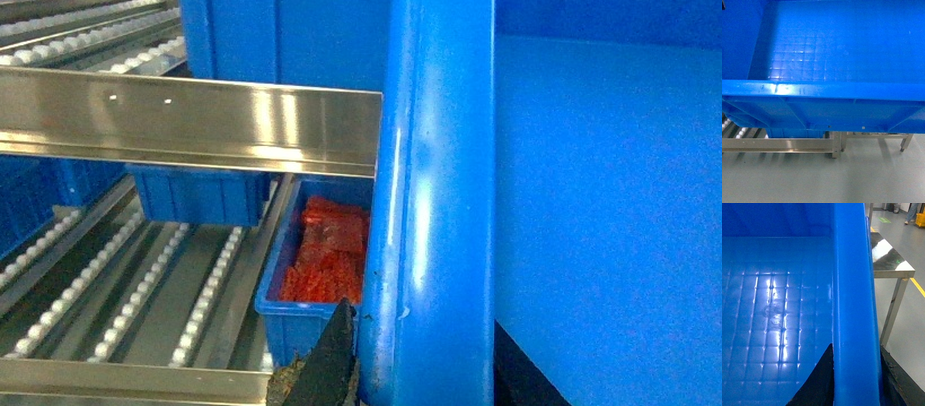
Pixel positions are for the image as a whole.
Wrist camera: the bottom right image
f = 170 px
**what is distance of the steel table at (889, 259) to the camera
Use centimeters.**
The camera is 89.6cm from the steel table at (889, 259).

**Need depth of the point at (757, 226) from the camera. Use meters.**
Depth: 0.263m.

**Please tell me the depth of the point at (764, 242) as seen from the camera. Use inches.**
Its depth is about 10.9in.

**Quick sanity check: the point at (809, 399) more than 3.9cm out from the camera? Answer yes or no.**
yes

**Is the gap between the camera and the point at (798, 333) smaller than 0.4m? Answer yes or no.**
yes

